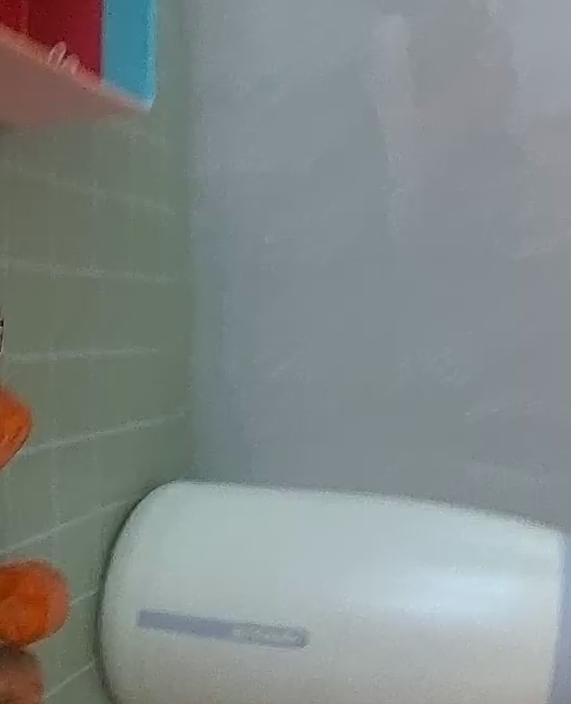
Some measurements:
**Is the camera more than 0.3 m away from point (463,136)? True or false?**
true

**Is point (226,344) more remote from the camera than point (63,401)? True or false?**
true

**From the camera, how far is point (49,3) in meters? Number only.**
0.279

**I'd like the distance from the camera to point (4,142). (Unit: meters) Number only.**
0.280

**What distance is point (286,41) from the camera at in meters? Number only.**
0.456

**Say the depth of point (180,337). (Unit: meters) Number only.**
0.439

